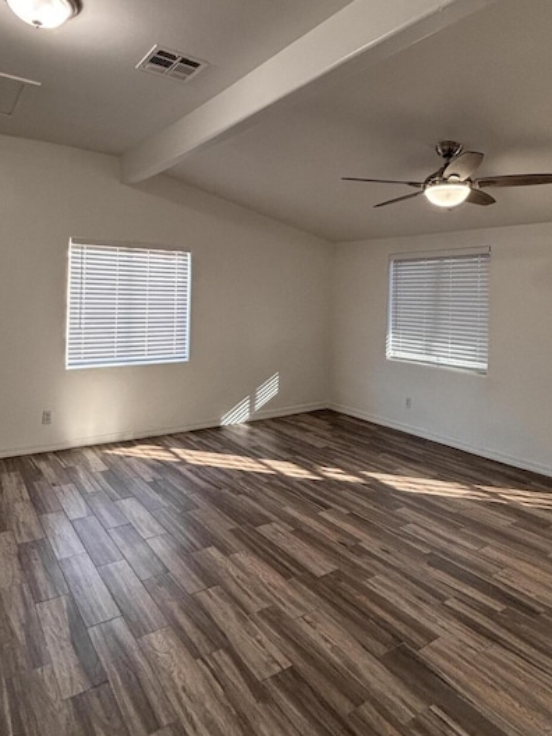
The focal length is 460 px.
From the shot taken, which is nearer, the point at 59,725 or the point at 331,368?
the point at 59,725

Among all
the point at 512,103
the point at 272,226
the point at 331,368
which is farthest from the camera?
the point at 331,368

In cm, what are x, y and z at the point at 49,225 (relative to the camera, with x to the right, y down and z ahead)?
(-219, -142, 420)

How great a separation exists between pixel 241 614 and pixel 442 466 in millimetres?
2804

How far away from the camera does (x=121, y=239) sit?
15.2ft

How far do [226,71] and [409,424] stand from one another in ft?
14.4

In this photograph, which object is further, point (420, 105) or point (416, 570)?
point (416, 570)

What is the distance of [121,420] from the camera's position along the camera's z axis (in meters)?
4.97

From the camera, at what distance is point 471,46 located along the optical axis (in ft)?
6.17

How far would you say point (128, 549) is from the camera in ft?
9.80

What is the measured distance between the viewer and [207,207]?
5.13 meters

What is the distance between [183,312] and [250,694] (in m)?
3.84

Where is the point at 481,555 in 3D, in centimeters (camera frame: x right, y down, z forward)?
(126, 110, 307)

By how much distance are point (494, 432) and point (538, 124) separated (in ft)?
10.3

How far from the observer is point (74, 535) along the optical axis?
3118mm

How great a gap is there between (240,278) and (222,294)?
332 millimetres

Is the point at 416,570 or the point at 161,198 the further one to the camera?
the point at 161,198

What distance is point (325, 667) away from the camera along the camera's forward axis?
2.16m

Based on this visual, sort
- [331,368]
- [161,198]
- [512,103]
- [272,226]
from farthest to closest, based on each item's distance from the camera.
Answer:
[331,368], [272,226], [161,198], [512,103]

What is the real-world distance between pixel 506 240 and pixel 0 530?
4823 mm

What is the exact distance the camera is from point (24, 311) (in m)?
4.22

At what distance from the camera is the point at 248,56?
2295mm

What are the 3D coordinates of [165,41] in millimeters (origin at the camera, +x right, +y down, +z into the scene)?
(-590, -1752, 2157)
